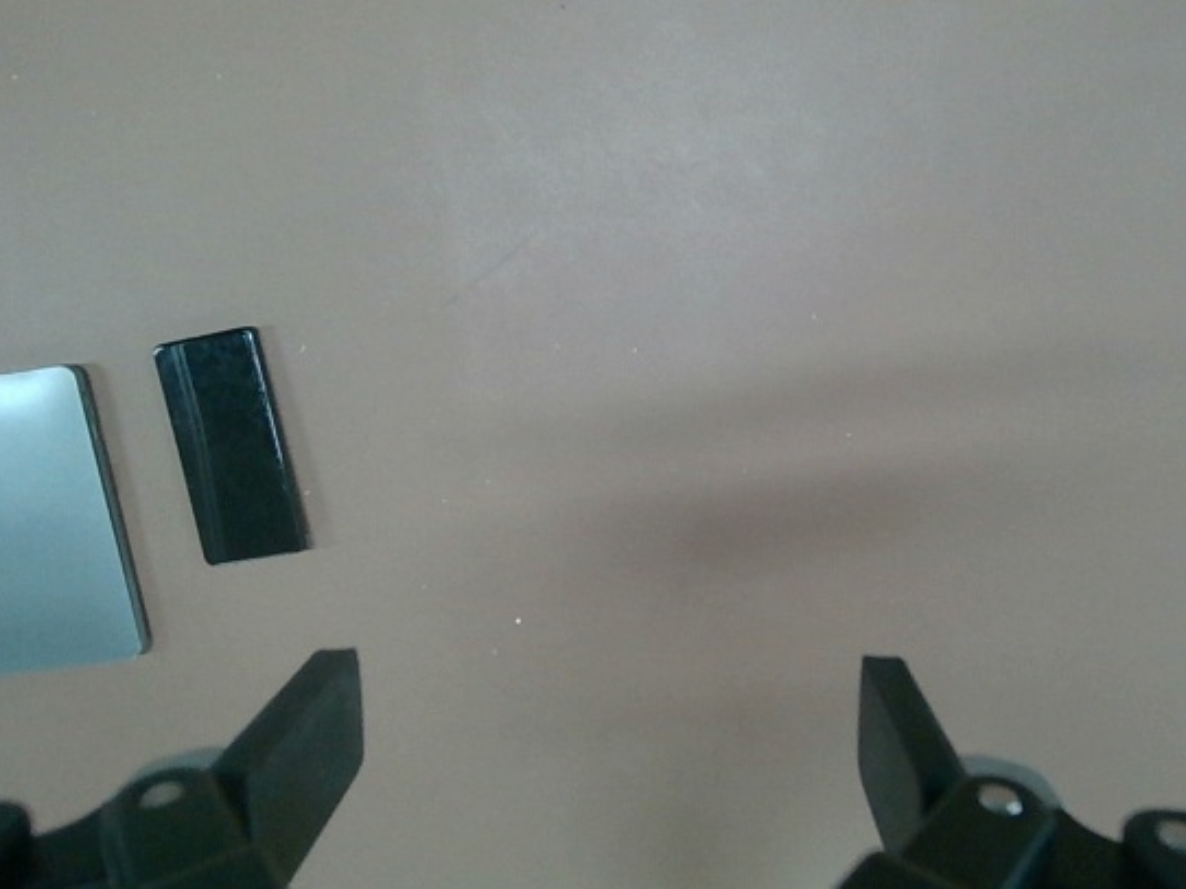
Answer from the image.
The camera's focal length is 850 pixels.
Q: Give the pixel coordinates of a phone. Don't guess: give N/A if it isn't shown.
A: (233, 443)
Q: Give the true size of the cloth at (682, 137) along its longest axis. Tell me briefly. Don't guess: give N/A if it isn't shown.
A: N/A
